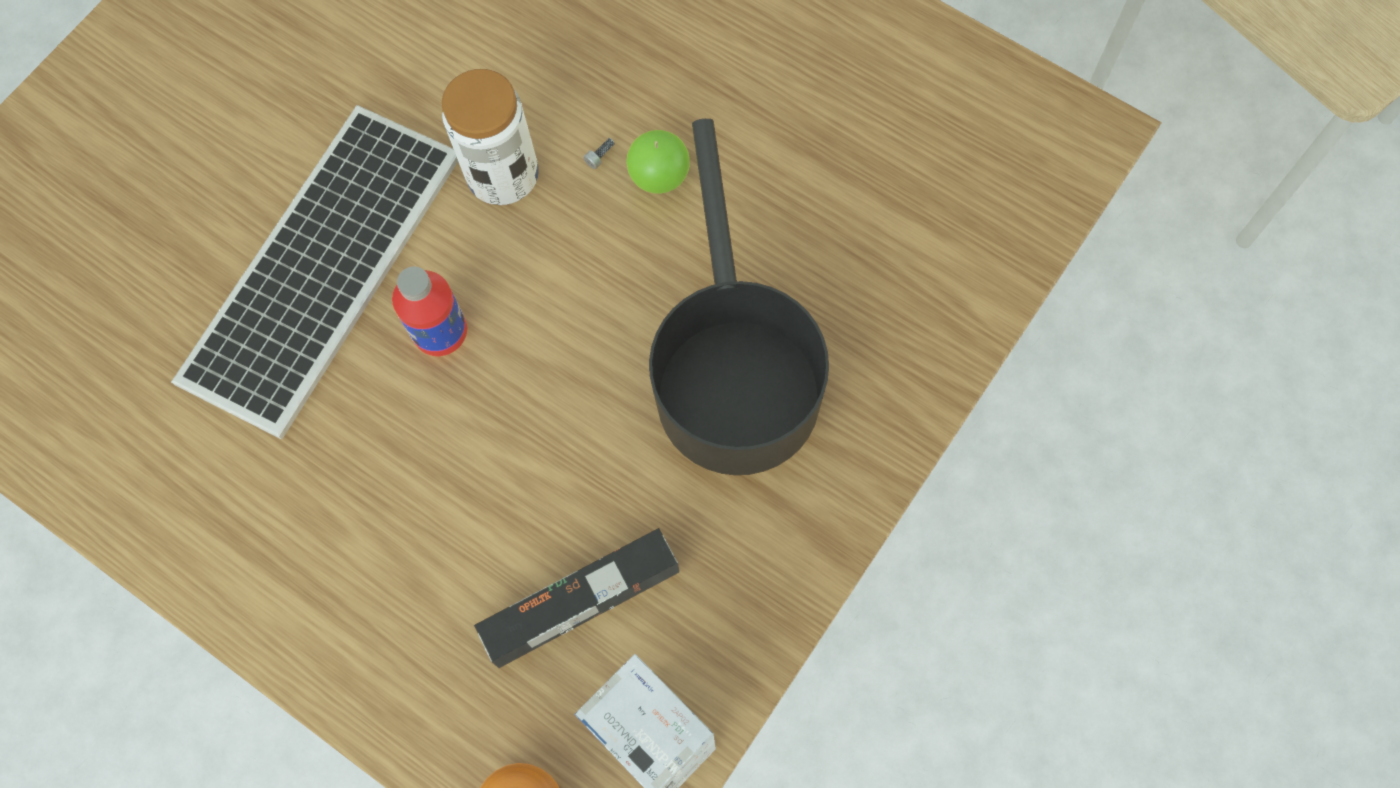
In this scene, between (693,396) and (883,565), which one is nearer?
(693,396)

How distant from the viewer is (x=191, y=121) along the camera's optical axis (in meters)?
1.484

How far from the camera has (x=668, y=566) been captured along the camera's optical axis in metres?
1.263

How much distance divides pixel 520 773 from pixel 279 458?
41.1 cm

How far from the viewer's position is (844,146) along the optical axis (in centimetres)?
145.5

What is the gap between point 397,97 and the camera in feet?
4.881

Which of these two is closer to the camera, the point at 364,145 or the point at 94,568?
the point at 364,145

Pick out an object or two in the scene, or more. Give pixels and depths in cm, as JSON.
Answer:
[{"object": "pot", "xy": [735, 356], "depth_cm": 137.4}, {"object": "jar", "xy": [490, 136], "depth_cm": 131.0}]

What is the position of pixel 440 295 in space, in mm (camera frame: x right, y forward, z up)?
(-250, 1301, 95)

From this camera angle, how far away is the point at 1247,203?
2.426 meters

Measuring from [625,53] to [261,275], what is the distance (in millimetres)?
461

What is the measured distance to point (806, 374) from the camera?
53.78 inches

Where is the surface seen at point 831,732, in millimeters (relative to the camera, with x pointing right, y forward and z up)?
(208, 2137, -535)

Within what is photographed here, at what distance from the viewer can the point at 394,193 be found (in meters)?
1.430

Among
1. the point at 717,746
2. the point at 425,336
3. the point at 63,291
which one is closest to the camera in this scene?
the point at 717,746

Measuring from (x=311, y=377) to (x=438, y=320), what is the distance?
0.160m

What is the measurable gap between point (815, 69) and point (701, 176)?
0.252 meters

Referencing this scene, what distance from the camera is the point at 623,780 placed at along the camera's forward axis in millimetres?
1243
